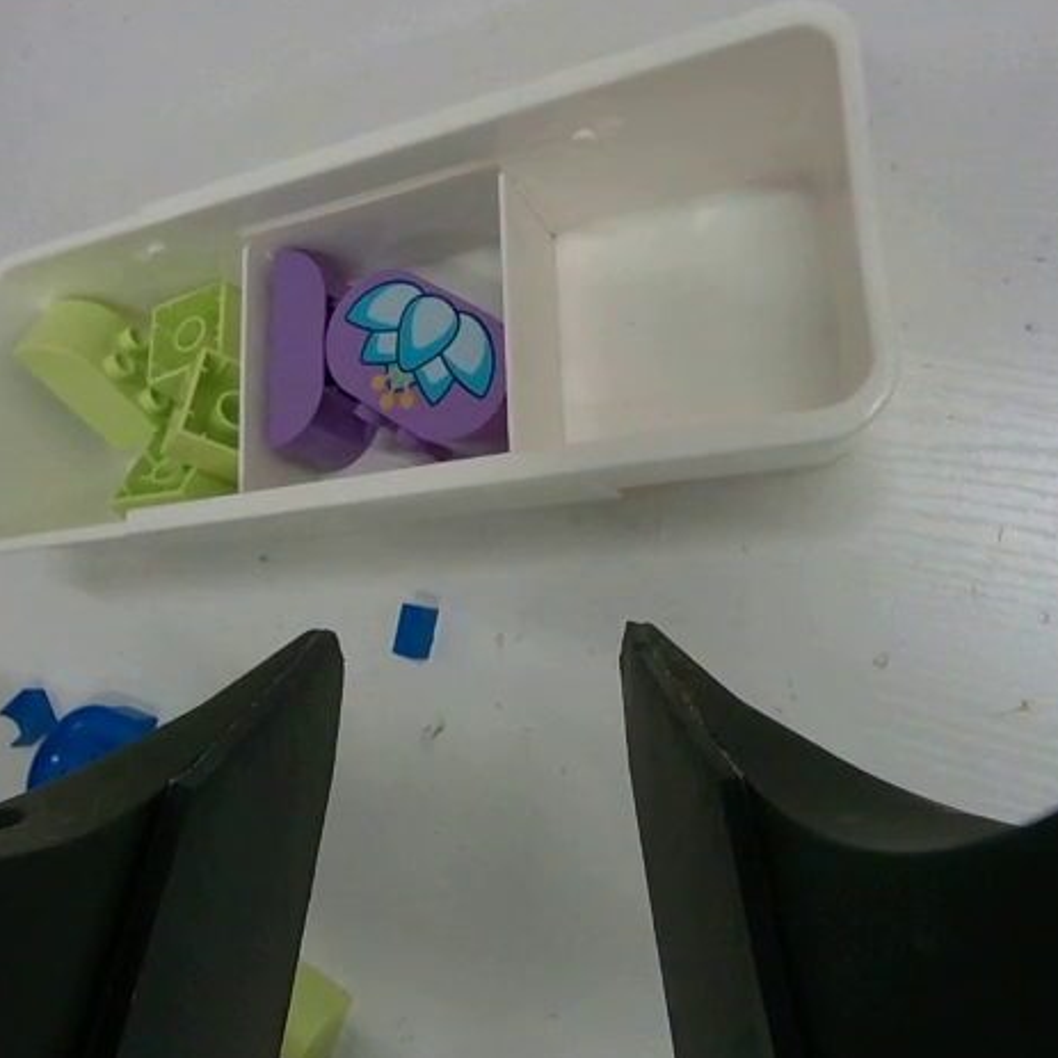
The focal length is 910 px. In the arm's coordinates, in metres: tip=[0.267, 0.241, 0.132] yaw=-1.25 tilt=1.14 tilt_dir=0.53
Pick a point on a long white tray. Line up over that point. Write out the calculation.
Long white tray: pixel (851, 181)
Spot straight below the gripper: (660, 679)
Offset right in the image ≈ 0.063 m
Offset up in the image ≈ 0.094 m
Image right, in the arm's axes = (cos(yaw), sin(yaw)) = (cos(-1.25), sin(-1.25)) = (0.315, -0.949)
Image up, in the arm's axes = (-sin(yaw), cos(yaw)) = (0.949, 0.315)
Move = offset right × image right + offset up × image up = 0.063 × (0.315, -0.949) + 0.094 × (0.949, 0.315) = (0.109, -0.030) m
Goal = tip + move = (0.267, 0.241) + (0.109, -0.030) = (0.376, 0.211) m
Distance to move = √(0.109² + (-0.030)²) = 0.113 m
Lined up before moving (within 0.02 m)? 0.113 ≥ 0.02, so no
